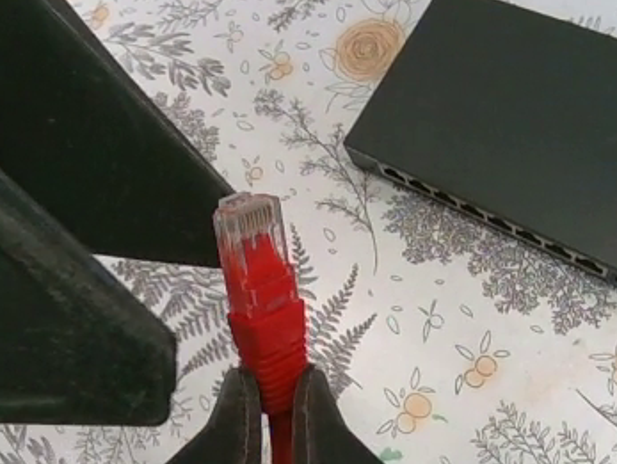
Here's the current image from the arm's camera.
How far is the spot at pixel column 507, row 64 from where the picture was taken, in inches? Approximately 13.5 inches.
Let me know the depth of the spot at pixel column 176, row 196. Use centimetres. Approximately 14.6 centimetres.
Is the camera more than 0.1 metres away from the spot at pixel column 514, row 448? Yes.
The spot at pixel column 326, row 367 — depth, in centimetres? Approximately 34.4 centimetres.
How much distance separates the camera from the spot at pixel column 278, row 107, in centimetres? Approximately 40.6 centimetres.
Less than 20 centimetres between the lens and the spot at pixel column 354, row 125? No.
